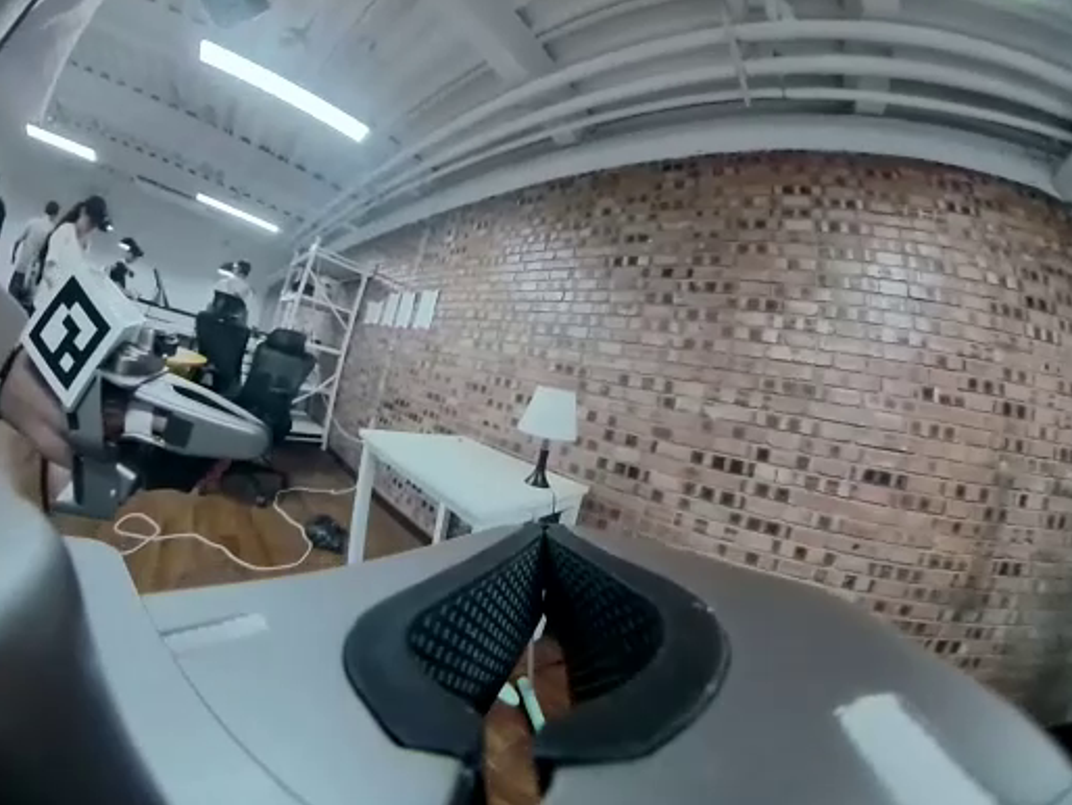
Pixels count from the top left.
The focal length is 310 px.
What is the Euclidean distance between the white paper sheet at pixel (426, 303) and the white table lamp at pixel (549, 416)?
156.5 centimetres.
